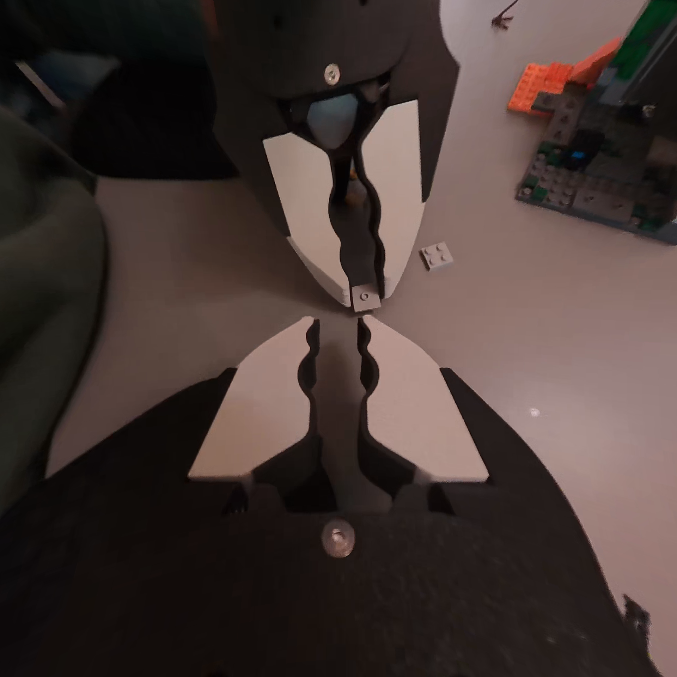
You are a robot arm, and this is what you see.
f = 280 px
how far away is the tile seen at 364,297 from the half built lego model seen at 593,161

0.182 meters

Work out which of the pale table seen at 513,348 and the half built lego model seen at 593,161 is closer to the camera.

the pale table

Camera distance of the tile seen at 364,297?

0.173 meters

